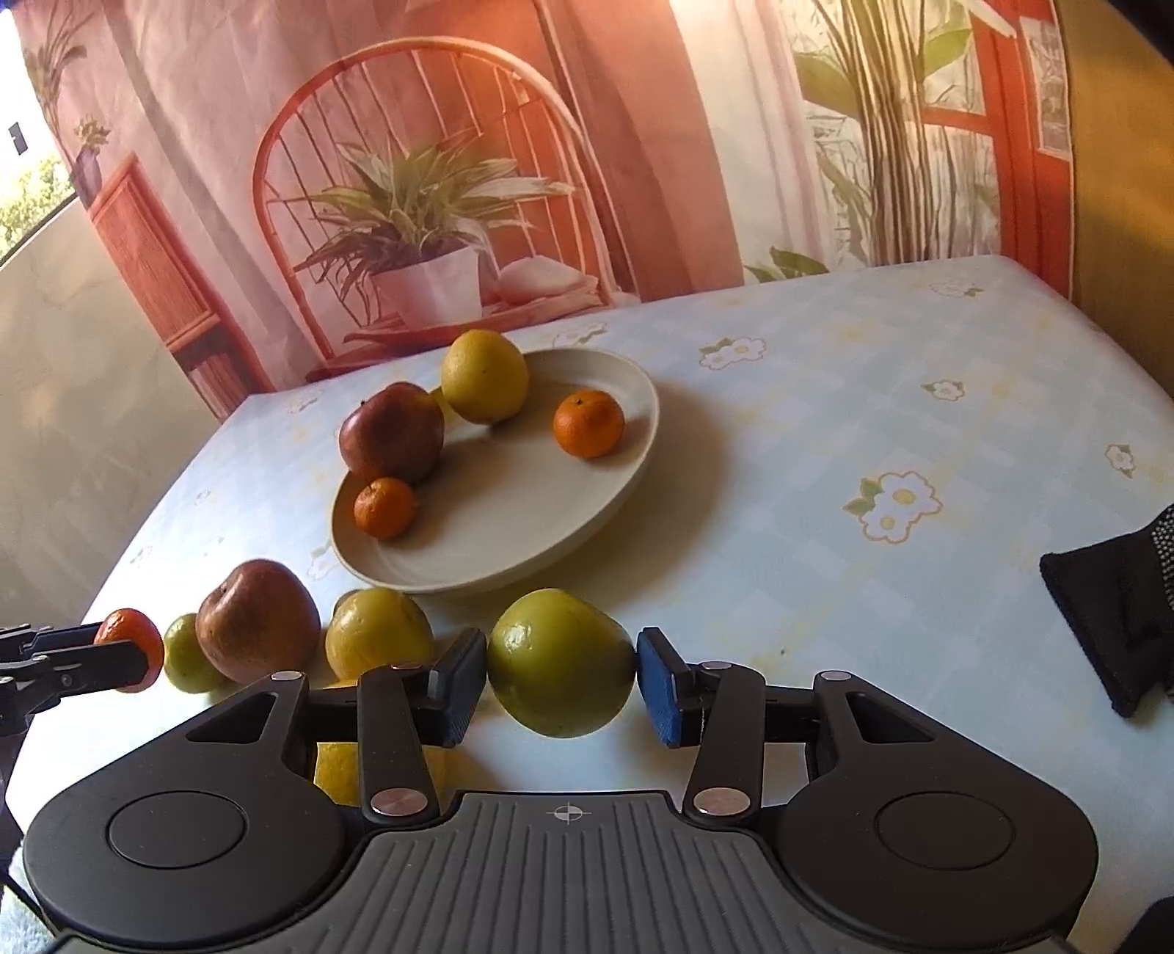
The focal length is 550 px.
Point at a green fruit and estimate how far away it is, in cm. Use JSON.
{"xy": [560, 657], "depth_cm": 13.1}
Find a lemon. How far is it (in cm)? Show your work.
Location: (483, 372)
Endpoints: (441, 376), (528, 376)
Apparent size = 528 - 441 = 87 px
Physical size: about 5.4 cm
Depth = focal length * physical size / apparent size = 550 * 5.4 / 87 = 34.1 cm
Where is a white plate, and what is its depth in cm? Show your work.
Location: (507, 501)
Endpoints: (362, 578), (652, 383)
Apparent size = sqrt((652 - 362)^2 + (578 - 383)^2) = 349 px
Physical size: about 18.2 cm
Depth = focal length * physical size / apparent size = 550 * 18.2 / 349 = 28.7 cm
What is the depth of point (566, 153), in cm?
42.9
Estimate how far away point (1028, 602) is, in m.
0.152
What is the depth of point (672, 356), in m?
0.351
